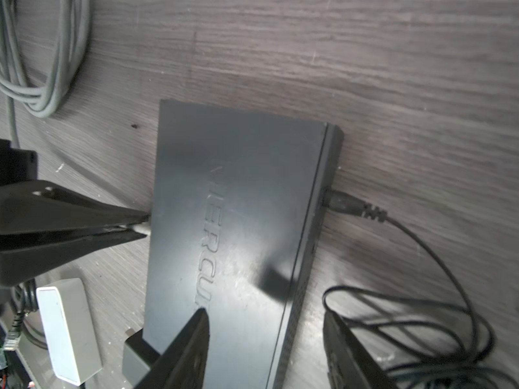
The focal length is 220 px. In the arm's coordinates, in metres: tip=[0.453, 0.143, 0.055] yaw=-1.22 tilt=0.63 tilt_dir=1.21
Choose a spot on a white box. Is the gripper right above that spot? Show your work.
White box: pixel (62, 297)
Where the gripper would land: (275, 307)
Error right in the picture ≈ -0.258 m
Error up in the picture ≈ -0.062 m, after correcting for the viewing angle (in raw pixels, the point is above the landing spot)
Picture right, in the arm's axes = (cos(yaw), sin(yaw)) = (cos(-1.22), sin(-1.22)) = (0.344, -0.939)
Picture up, in the arm's axes = (-sin(yaw), cos(yaw)) = (0.939, 0.344)
Move = error right × picture right + error up × picture up = -0.258 × (0.344, -0.939) + (-0.062) × (0.939, 0.344) = (-0.147, 0.221) m
Goal = tip + move = (0.453, 0.143) + (-0.147, 0.221) = (0.306, 0.364) m
Length of the move = √((-0.147)² + 0.221²) = 0.265 m
Lined up (within 0.02 m)? 0.265 ≥ 0.02, so no
